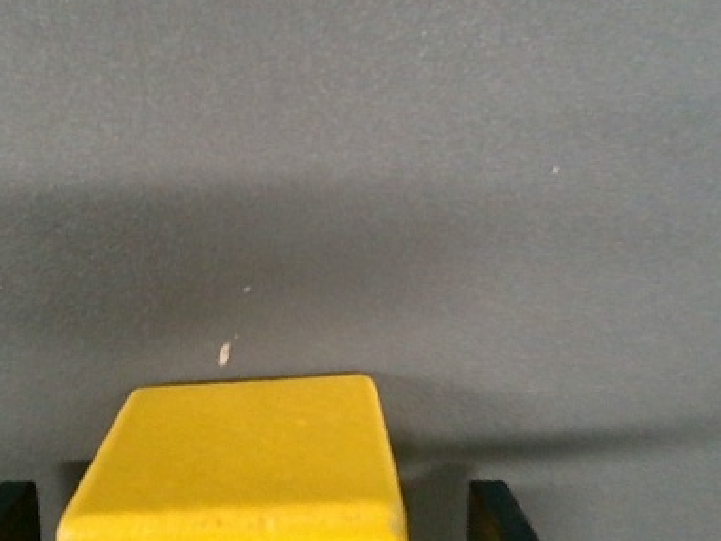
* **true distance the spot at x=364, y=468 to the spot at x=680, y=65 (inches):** 4
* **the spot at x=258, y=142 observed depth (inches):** 5
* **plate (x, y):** No plate in this image.
